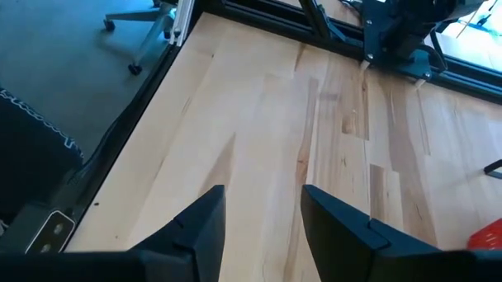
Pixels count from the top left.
lateral gap from the fingertips to the red basket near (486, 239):
27.3 cm to the right
forward reach from the fingertips to the red basket:
15.7 cm
